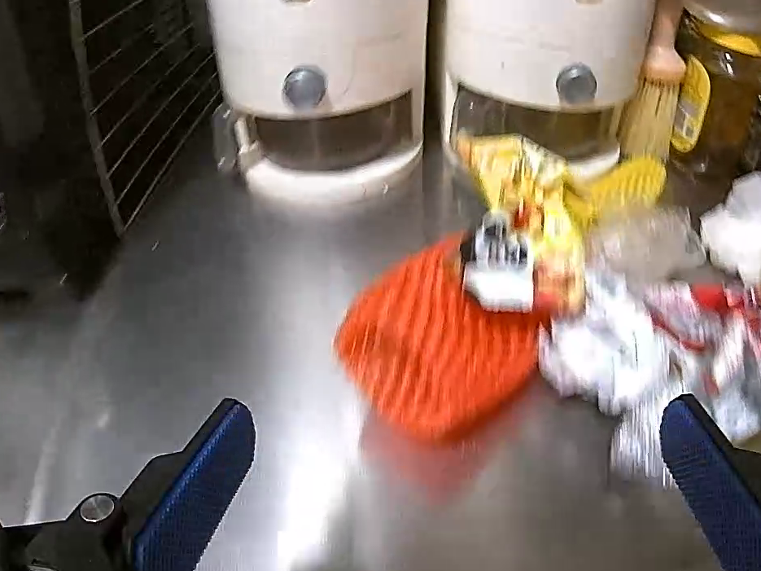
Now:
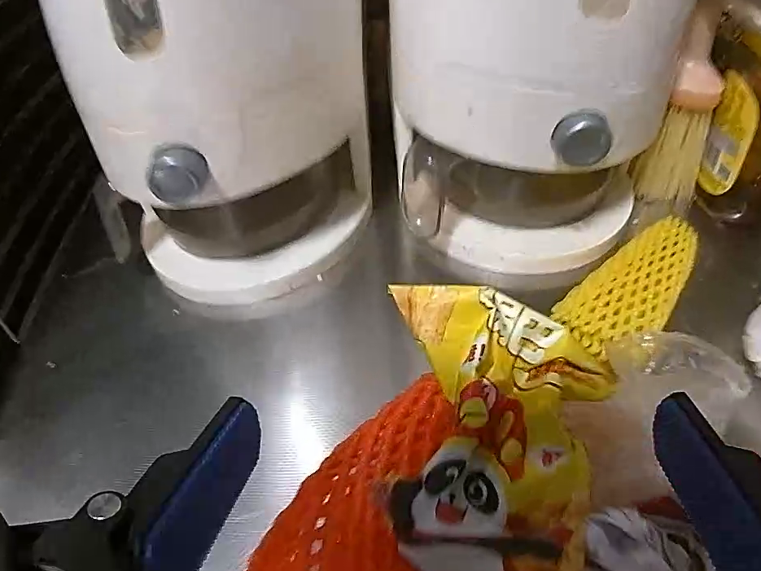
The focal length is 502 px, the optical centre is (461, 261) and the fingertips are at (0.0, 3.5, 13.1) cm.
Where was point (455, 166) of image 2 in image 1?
[488, 109]
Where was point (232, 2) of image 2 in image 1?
out of view
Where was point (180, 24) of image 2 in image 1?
out of view
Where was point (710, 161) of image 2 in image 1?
[679, 126]
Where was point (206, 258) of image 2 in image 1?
[295, 170]
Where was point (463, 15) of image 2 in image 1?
[499, 0]
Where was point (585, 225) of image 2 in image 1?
[581, 163]
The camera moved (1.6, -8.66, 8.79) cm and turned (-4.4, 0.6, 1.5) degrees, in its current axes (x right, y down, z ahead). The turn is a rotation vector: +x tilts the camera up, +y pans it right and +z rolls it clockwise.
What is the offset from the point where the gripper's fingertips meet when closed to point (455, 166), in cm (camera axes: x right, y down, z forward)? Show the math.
Same point in image 1: (488, 109)
Lens distortion: small
Corrected for the turn = (488, 109) rotated by (4.4, -0.6, -1.5) degrees = (479, 65)
Shift in y = 65 - 166 = -101 px
Pixels from centre = 65 - 261 = -196 px
Depth = (focal length * move down - pixels from centre * move ahead) / shift = (502 * (-8.66) - (-196) * 8.79) / (-101) = (-4347.32 - (-1722.84)) / (-101) = -2624.48 / (-101) = 26.0 cm
Right of the camera = (x - centre x) * depth / focal length = (455 - 461) * 26.0 / 502 = -0.3 cm
Down from the camera = (y - centre y) * depth / focal length = (166 - 261) * 26.0 / 502 = -4.9 cm
Offset = (right, down, depth) - fingertips = (-0.3, -4.9, 26.0) - (0.0, 3.5, 13.1) = (-0.3, -8.4, 12.9) cm
If I closed now, would that point be between the fingertips? no
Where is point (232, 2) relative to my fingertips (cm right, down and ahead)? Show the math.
Same point in image 1: out of view, so can't triangulate
Depth ~ 14.9 cm
Right of the camera ~ -8.2 cm
Down from the camera ~ -9.2 cm
Offset = (right, down, depth) - fingertips = (-8.2, -9.2, 14.9) - (0.0, 3.5, 13.1) = (-8.2, -12.7, 1.8) cm
If I closed now, would that point be between the fingertips? no
